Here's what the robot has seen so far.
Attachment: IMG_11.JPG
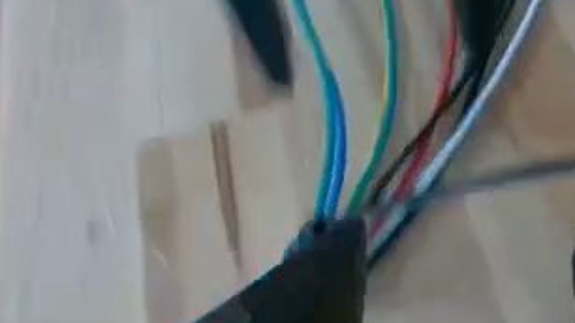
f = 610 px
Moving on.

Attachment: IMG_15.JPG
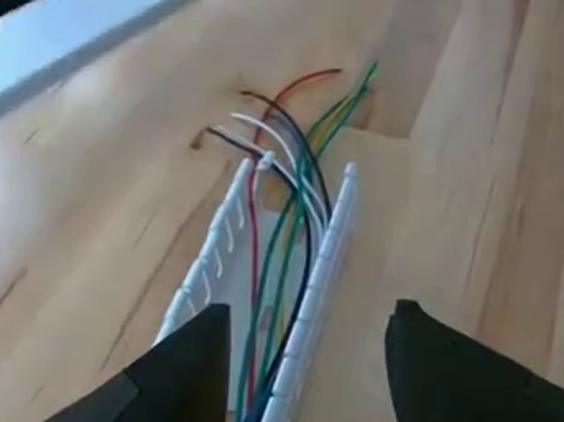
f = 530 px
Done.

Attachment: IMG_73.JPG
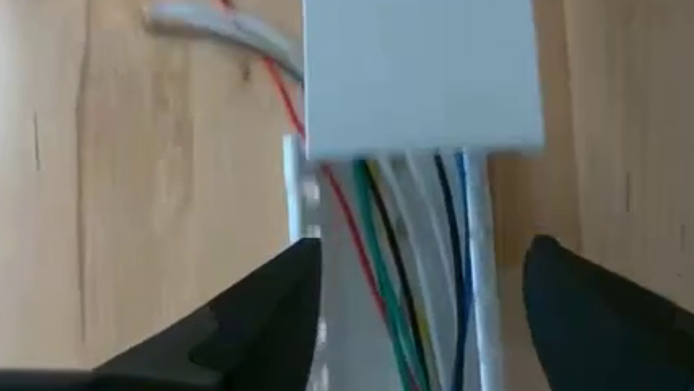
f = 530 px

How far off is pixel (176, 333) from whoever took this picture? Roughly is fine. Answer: Approximately 7 centimetres.
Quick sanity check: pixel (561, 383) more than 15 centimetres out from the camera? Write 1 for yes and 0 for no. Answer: 0
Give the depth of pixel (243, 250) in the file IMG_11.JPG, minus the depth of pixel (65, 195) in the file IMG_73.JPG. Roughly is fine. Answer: -3 centimetres.
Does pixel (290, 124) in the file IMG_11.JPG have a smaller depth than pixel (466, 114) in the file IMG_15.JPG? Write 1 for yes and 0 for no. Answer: 1
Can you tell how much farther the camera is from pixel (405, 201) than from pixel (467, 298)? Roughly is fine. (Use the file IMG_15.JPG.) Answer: Approximately 4 centimetres.
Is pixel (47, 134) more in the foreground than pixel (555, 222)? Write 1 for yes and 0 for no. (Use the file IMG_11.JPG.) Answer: 0
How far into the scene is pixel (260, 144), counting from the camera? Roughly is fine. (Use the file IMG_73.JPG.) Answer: Approximately 19 centimetres.
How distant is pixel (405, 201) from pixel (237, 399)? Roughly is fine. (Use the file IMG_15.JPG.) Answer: Approximately 14 centimetres.
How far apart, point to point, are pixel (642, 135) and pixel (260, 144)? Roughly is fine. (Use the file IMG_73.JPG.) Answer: Approximately 13 centimetres.
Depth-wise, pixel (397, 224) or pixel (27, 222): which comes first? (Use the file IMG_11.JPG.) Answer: Pixel (397, 224).
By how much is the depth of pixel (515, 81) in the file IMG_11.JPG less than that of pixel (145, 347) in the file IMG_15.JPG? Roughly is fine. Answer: 6 centimetres.
